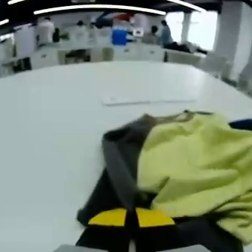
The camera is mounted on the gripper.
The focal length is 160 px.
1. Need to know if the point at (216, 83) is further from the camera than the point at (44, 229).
Yes.
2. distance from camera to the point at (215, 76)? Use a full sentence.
From where the picture was taken, the point at (215, 76) is about 224 centimetres away.
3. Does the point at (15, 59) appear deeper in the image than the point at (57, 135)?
Yes.
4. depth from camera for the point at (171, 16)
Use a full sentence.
From where the picture was taken, the point at (171, 16) is about 516 centimetres away.
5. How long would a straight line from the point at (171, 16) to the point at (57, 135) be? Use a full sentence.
The 3D distance between the point at (171, 16) and the point at (57, 135) comes to 696 centimetres.
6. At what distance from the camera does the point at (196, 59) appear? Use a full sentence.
The picture puts the point at (196, 59) at a depth of 238 centimetres.
